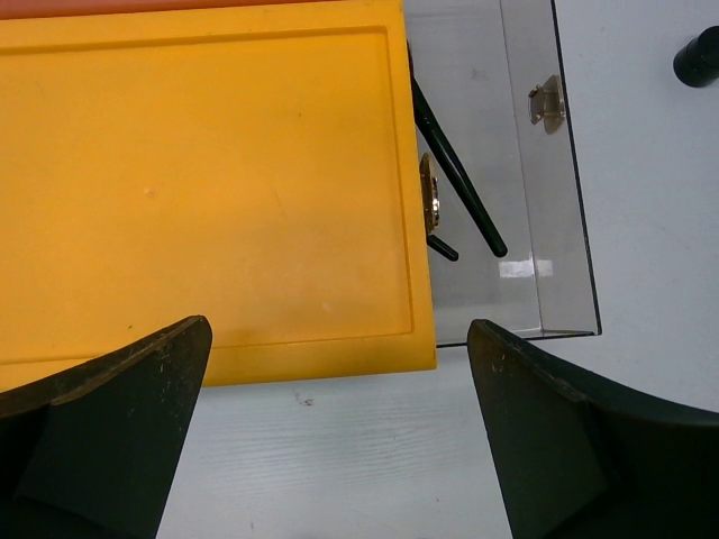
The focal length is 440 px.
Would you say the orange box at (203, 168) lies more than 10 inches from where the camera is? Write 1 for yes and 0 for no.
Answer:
0
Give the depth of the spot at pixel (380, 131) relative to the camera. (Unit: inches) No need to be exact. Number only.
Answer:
7
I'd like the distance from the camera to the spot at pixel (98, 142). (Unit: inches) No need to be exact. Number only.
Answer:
7
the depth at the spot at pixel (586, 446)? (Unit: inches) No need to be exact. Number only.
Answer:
3
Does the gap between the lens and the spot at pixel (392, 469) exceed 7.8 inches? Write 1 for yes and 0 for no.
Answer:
1
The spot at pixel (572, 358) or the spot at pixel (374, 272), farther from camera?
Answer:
spot at pixel (572, 358)
